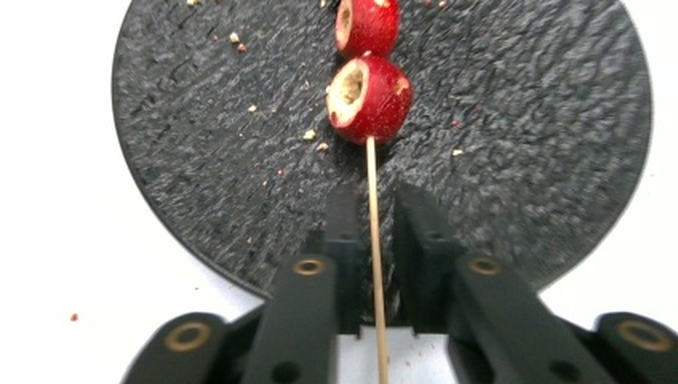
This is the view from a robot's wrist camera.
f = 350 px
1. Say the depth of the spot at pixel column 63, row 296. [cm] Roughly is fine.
approximately 13 cm
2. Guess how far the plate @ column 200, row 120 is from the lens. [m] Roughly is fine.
approximately 0.13 m
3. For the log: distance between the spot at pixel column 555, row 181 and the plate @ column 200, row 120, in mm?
approximately 135 mm
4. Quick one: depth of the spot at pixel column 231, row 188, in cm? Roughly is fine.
approximately 12 cm
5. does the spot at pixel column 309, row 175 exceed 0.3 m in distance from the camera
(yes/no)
no
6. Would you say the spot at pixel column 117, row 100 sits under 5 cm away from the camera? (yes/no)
no
